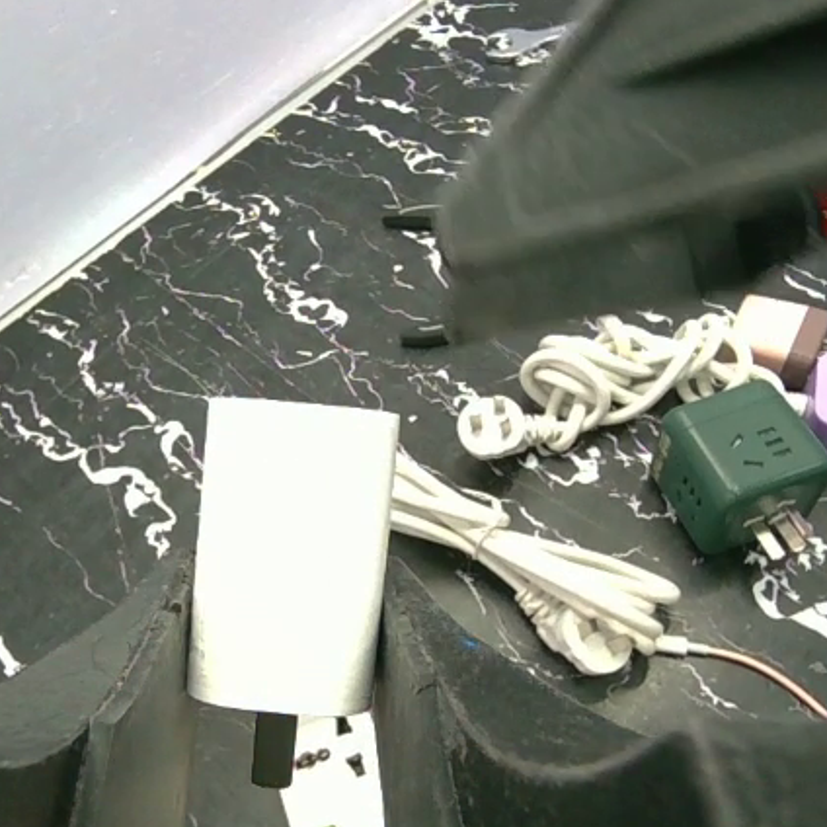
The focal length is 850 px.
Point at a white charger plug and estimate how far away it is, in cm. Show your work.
Location: (299, 457)
Opposite edges: (193, 586), (381, 603)
Span in pixels = sqrt((381 - 193)^2 + (603 - 586)^2) = 189 px
True span ≈ 2.6 cm
Depth = focal length * true span / span in pixels = 850 * 2.6 / 189 = 11.7 cm
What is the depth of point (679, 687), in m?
0.387
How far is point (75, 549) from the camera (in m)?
0.497
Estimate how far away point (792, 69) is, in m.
0.124
